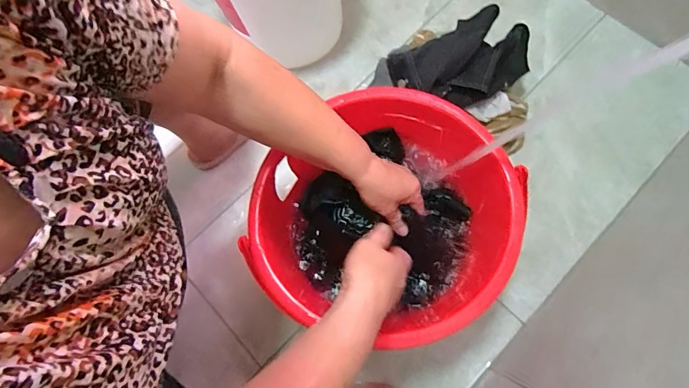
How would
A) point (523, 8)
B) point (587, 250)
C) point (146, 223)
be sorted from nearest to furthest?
1. point (146, 223)
2. point (587, 250)
3. point (523, 8)

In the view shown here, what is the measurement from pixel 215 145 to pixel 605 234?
32.78 inches

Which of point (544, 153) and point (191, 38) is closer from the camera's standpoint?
point (191, 38)

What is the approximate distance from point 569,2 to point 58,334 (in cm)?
115.2

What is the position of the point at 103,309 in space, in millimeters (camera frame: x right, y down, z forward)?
(-162, 78, 256)

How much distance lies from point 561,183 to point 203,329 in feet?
2.695

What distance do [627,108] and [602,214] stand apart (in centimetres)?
25.1

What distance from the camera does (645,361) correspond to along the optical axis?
15.11 inches

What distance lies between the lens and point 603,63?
2.869 feet

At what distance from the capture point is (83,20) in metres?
0.222

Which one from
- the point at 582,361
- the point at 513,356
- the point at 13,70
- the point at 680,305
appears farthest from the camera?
the point at 513,356

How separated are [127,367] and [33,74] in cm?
18.6

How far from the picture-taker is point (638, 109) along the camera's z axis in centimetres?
84.5

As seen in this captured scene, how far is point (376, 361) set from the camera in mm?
822

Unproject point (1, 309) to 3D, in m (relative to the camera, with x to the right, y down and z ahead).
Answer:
(-0.176, 0.059, 0.196)

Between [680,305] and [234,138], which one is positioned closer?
[680,305]

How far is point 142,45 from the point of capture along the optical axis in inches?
10.83

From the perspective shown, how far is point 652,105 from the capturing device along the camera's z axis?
84.1cm

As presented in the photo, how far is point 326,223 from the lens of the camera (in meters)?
0.621

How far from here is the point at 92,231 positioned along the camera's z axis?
255mm

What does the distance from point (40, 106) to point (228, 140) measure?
61.6 centimetres

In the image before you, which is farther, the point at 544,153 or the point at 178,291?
the point at 544,153

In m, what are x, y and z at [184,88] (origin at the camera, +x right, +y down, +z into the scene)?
(-0.161, -0.105, 0.382)
